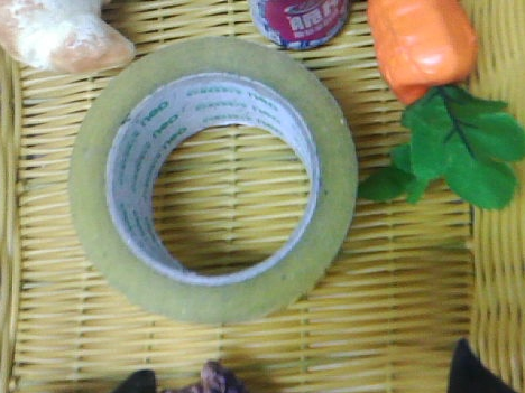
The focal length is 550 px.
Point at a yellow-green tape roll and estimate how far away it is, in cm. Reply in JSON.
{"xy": [197, 84], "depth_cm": 22.0}
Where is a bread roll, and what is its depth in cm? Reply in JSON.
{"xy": [63, 36], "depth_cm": 23.8}
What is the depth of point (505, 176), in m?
0.21
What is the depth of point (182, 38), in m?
0.27
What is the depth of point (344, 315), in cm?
24.9
